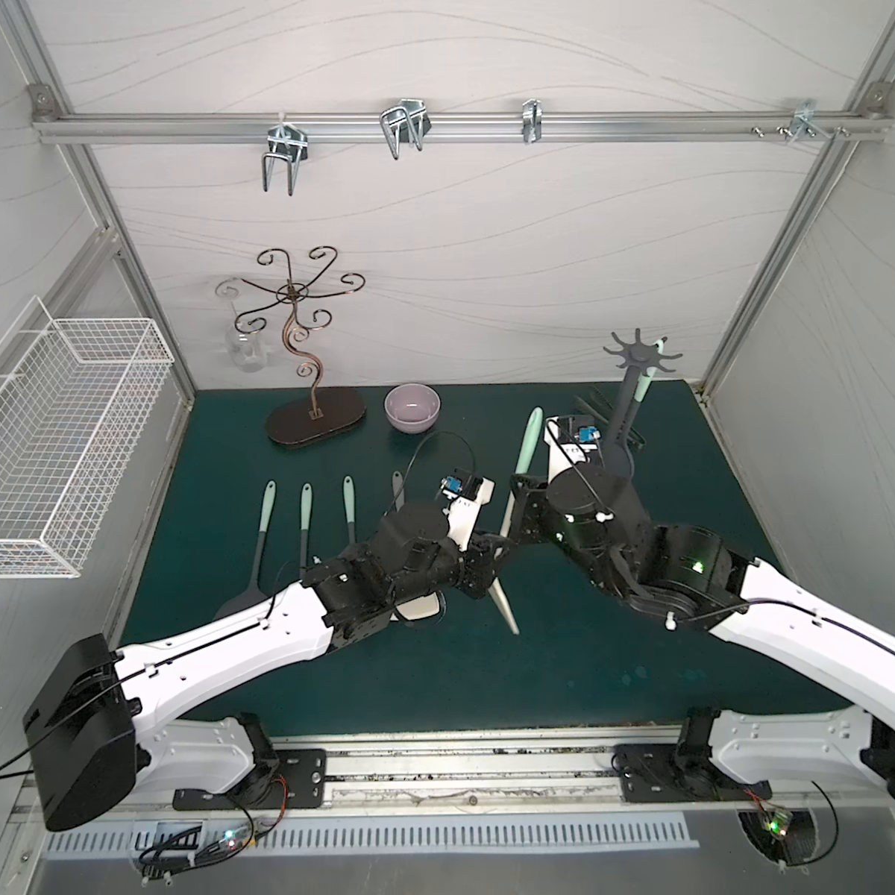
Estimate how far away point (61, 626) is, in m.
0.824
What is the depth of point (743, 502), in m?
1.062
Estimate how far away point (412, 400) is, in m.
1.154
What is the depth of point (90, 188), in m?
0.880
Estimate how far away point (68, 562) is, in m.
0.587
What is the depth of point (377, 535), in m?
0.560
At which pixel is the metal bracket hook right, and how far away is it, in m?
(802, 122), 0.786 m
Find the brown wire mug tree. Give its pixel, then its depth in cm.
(325, 416), 115.9 cm
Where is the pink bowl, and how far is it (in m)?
(412, 409), 1.143 m
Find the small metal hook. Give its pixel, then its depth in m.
(532, 127), 0.795 m
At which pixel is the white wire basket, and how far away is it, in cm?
(19, 470), 69.5 cm
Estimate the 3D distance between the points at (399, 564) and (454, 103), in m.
0.683
